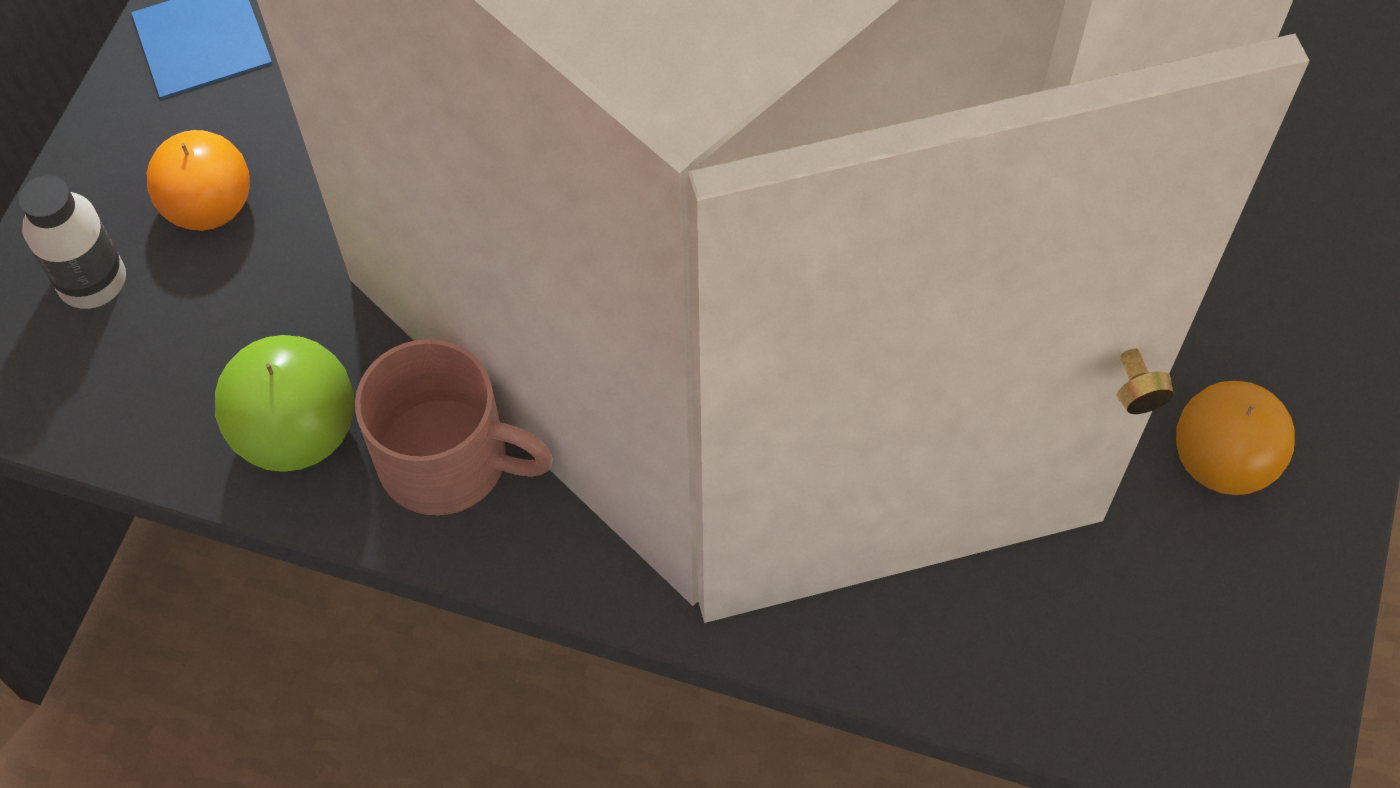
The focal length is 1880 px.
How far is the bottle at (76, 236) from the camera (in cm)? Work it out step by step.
Physical size ≈ 4.6 cm
Endpoints: (37, 260), (101, 222)
Apparent size = √((101 − 37)² + (260 − 222)²) = 74 px
Depth = focal length × physical size ÷ apparent size = 1880 × 4.6 ÷ 74 = 116.9 cm
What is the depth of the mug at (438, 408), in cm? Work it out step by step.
Physical size ≈ 10.5 cm
Endpoints: (408, 342), (480, 500)
Apparent size = √((480 − 408)² + (500 − 342)²) = 174 px
Depth = focal length × physical size ÷ apparent size = 1880 × 10.5 ÷ 174 = 113.4 cm
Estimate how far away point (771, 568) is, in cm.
105.9
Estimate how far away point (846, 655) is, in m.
1.100
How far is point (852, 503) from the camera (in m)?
1.008
